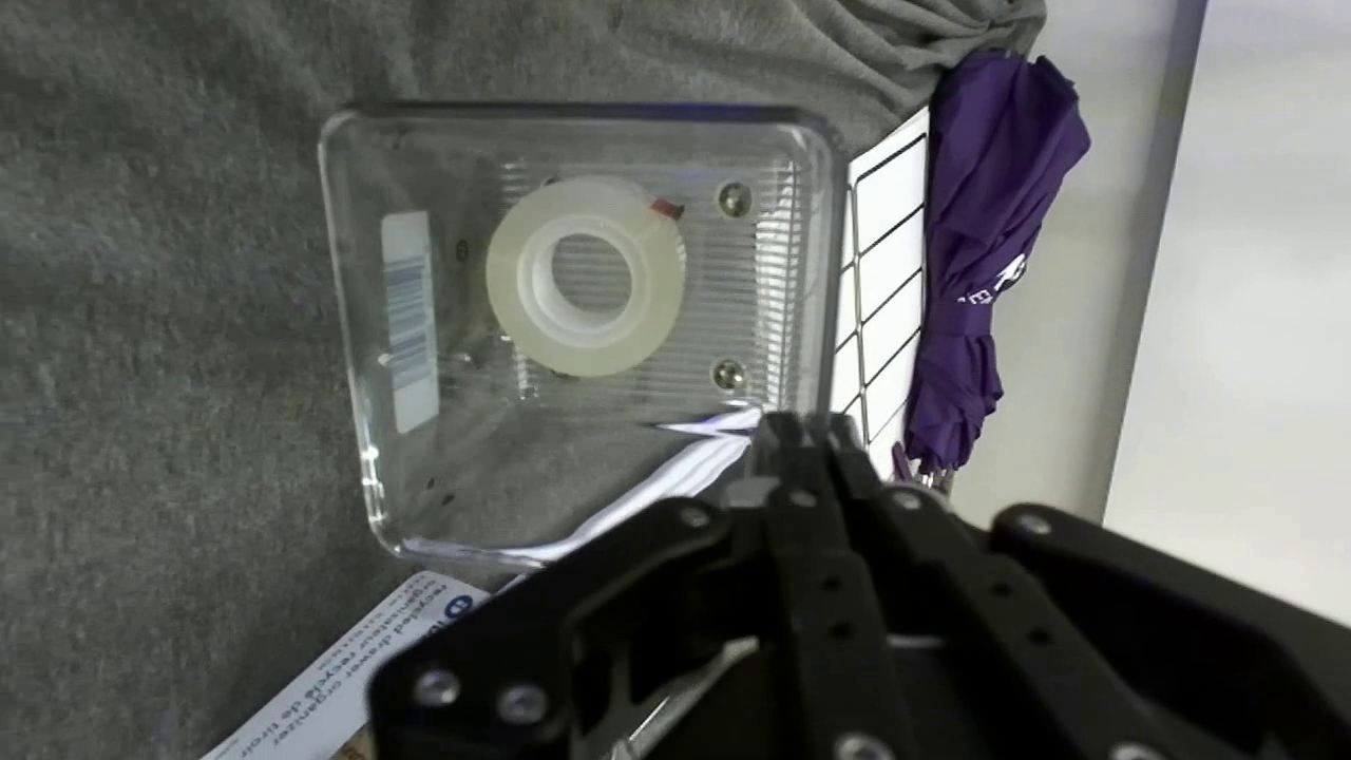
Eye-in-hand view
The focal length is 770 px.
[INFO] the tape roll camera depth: 23.7 cm
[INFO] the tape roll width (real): 6.1 cm
